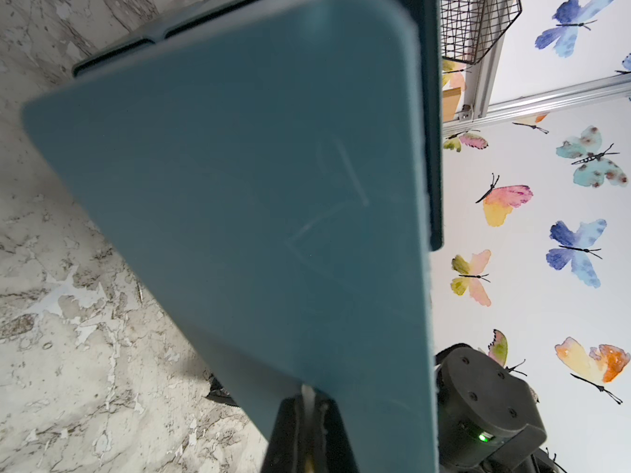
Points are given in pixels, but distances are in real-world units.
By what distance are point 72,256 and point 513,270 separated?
32.11 inches

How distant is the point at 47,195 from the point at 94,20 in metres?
0.13

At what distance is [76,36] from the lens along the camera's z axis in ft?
0.69

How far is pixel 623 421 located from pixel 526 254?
1.056ft

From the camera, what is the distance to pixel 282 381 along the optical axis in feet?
0.35

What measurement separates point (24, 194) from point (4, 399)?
103 mm

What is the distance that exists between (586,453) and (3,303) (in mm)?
859

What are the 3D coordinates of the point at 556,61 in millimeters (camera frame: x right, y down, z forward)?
(543, -370, 735)

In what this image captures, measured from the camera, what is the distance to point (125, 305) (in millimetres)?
231

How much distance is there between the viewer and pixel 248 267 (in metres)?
0.08

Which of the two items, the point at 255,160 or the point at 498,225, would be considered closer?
the point at 255,160

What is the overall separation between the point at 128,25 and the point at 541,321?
2.738 feet

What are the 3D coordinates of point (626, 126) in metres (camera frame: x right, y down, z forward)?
(0.725, -0.241, 0.765)

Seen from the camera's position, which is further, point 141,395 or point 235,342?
point 141,395

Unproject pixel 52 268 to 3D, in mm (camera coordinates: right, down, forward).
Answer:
(-159, 18, 185)

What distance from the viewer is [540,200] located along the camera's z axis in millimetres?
774

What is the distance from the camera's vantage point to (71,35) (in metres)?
0.21

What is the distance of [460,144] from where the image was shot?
0.89 metres

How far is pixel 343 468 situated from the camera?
2.73 inches

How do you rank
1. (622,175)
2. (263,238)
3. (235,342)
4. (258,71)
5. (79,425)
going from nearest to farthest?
(258,71) → (263,238) → (235,342) → (79,425) → (622,175)

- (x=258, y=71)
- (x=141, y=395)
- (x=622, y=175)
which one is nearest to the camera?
(x=258, y=71)

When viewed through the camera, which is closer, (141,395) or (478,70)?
(141,395)

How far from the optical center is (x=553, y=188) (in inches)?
30.48
